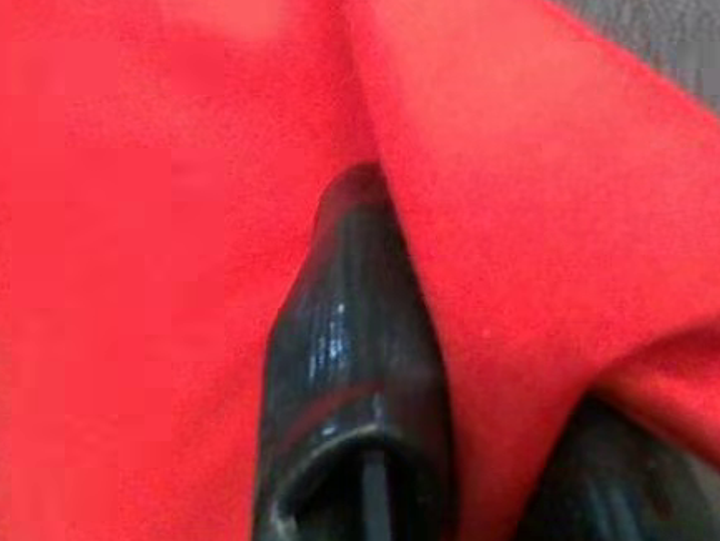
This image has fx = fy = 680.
which is nearer, the spot at pixel (516, 208) or the spot at pixel (130, 130) -> the spot at pixel (516, 208)
Q: distance between the spot at pixel (516, 208) and the spot at pixel (396, 22)? Spell it out. -> three centimetres
depth of the spot at pixel (644, 17)
Spell it out. -> eighteen centimetres
What distance is the spot at pixel (561, 290) from the camera at? Spell it out. -> six centimetres
What's the as-the-crow-flies distance from the spot at pixel (561, 290) to the spot at pixel (644, 17)? Spell it out. -> fifteen centimetres
Camera distance of the spot at pixel (103, 147)? Spell it out. -> twelve centimetres
